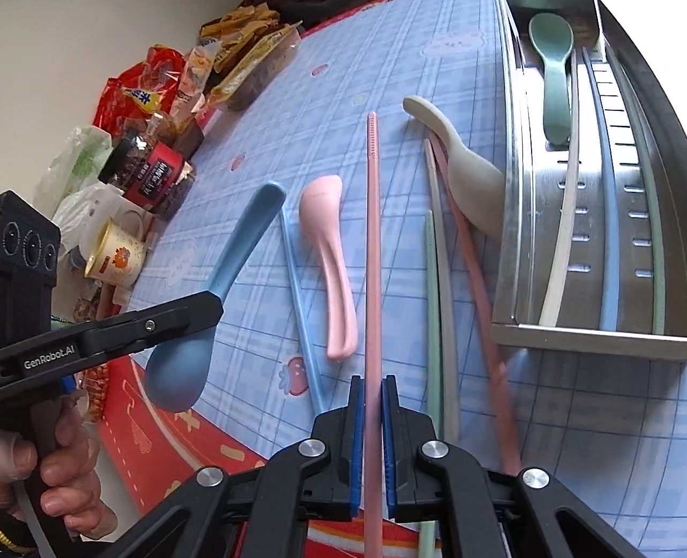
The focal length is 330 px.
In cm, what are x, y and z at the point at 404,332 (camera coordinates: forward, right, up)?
(16.2, 3.1, -2.7)

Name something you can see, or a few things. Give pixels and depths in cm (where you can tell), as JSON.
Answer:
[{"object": "pink chopstick", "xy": [372, 265], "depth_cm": 14.1}, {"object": "steel tray", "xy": [613, 330]}, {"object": "blue plastic spoon", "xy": [223, 287], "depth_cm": 17.0}]

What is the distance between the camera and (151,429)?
0.913ft

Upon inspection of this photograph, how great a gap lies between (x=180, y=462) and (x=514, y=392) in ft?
0.887

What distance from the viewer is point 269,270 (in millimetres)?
246

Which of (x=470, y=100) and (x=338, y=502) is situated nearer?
(x=338, y=502)

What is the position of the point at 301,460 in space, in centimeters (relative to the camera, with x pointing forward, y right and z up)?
(7.3, -1.1, -4.5)

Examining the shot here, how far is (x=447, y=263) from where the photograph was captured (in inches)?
6.33

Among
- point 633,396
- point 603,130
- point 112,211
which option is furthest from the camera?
point 112,211

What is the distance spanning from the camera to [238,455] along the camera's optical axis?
7.72 inches

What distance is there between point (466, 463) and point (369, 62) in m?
0.368

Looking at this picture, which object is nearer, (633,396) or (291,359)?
(633,396)

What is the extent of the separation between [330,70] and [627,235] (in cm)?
36.7

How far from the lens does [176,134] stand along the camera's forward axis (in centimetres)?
48.7

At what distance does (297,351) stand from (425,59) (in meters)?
0.276

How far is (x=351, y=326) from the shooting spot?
17.1 centimetres

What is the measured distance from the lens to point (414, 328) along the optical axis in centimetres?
16.0

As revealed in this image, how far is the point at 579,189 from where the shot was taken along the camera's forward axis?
13.2 cm
